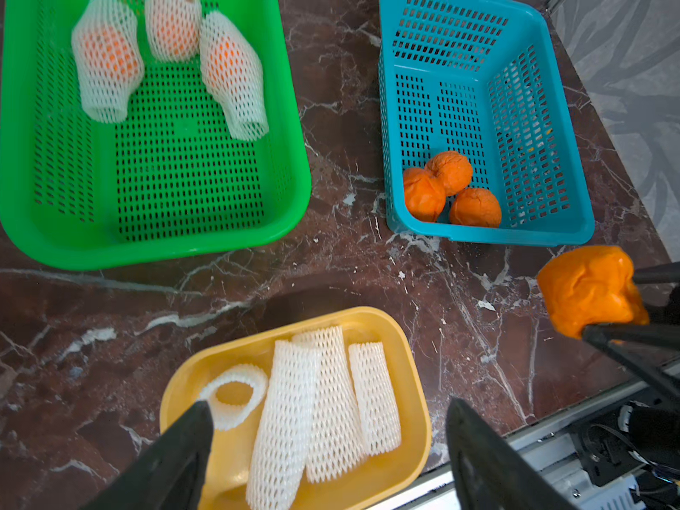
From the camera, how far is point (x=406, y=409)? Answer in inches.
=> Approx. 12.3 in.
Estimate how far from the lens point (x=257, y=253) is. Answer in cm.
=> Approx. 35.9 cm.
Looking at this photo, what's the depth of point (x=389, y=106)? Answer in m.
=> Approx. 0.333 m.
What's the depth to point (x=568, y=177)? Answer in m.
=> Approx. 0.385 m.
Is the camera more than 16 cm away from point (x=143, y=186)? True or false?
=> True.
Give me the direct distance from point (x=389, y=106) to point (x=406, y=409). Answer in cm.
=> Approx. 31.7 cm.
